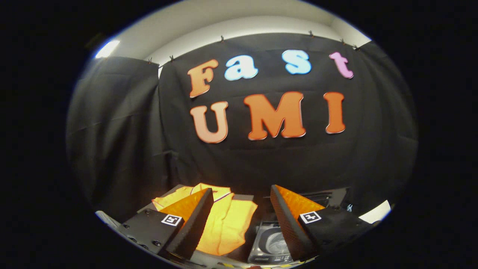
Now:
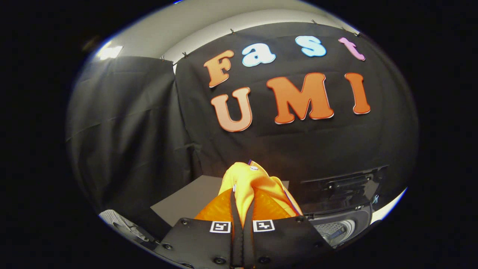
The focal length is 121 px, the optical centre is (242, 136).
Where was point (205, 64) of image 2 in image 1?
[189, 72]
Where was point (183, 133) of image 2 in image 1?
[162, 140]
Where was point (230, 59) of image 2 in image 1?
[214, 70]
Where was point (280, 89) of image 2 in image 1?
[256, 107]
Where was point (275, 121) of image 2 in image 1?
[248, 137]
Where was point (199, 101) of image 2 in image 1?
[179, 110]
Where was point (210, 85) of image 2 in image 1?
[190, 95]
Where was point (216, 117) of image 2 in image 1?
[194, 127]
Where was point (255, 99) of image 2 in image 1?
[232, 114]
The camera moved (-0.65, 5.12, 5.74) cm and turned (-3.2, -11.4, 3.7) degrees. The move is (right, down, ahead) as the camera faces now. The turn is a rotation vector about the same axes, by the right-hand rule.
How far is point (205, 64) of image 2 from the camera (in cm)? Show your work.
Same point in image 1: (189, 72)
Lens distortion: too large to triangulate
Depth: about 77.2 cm
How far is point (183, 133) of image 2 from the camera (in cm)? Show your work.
Same point in image 1: (162, 140)
Lens distortion: too large to triangulate
Depth: about 87.2 cm
